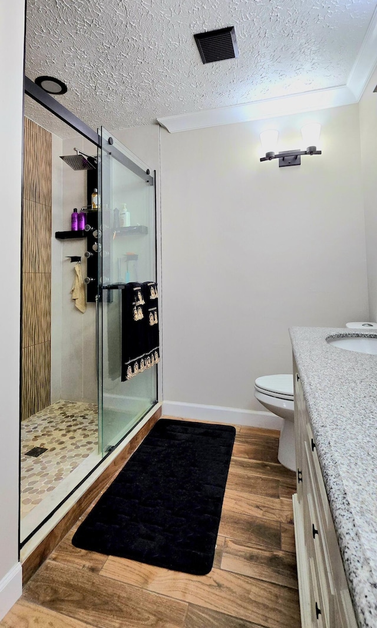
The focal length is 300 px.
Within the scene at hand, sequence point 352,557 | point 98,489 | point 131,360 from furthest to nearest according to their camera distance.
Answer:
point 131,360 → point 98,489 → point 352,557

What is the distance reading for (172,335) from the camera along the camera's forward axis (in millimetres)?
2525

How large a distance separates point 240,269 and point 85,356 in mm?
1566

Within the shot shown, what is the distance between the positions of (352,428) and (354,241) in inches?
77.7

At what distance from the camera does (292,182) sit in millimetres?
2205

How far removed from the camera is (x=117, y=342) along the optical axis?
1956 mm

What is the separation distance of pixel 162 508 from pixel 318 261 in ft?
6.08

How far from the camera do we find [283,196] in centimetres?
223

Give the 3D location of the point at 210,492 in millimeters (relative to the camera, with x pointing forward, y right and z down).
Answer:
(1605, 115, 956)

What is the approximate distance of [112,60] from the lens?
174 centimetres

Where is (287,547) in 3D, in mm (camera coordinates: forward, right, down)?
(1273, 419, 994)

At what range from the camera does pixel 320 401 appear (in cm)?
57

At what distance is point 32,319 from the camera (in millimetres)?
2467

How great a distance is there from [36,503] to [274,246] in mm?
2128

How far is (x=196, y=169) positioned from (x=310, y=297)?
1.35 m

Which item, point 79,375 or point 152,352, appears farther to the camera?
point 79,375

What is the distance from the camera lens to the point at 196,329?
8.07ft

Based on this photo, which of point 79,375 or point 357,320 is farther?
point 79,375

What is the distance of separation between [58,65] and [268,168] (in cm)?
150

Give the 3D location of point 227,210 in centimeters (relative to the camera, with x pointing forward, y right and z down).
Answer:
(235, 30, -81)

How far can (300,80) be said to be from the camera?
77.3 inches

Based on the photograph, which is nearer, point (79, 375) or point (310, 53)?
point (310, 53)

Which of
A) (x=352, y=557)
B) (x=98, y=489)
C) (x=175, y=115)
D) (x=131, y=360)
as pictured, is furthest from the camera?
(x=175, y=115)
